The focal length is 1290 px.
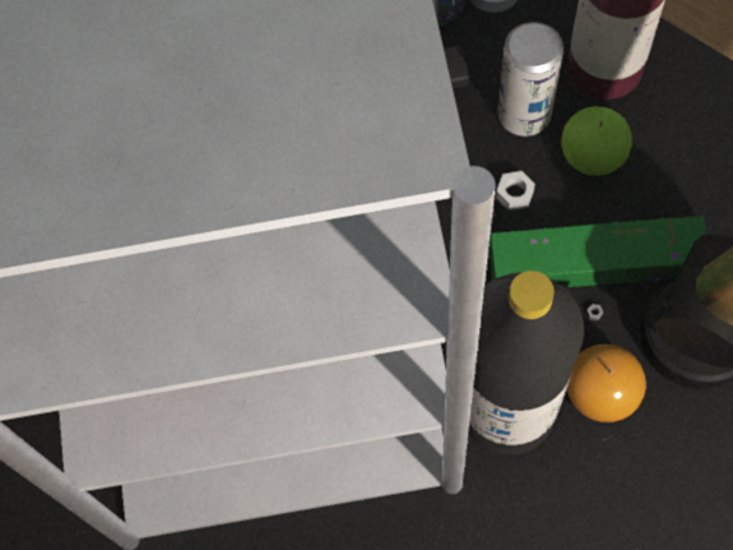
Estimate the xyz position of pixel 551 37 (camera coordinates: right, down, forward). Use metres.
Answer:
(0.168, -0.216, 1.173)

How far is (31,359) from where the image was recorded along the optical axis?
0.773 m

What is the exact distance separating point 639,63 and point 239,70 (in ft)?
2.412

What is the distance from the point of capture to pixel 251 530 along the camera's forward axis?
116.1cm

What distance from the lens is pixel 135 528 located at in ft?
3.797

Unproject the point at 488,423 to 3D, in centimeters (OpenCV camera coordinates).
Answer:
(10.3, 12.4, 109.1)

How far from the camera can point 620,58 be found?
122.2 cm

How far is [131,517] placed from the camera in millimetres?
1161

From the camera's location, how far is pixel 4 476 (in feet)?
3.900

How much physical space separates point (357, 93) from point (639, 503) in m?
0.679

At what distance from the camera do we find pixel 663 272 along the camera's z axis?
120.9cm

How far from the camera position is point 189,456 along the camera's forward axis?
0.963 metres

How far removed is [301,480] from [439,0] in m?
0.492

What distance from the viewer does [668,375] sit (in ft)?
3.872

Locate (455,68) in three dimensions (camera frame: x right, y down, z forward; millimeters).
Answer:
(90, -208, 1296)
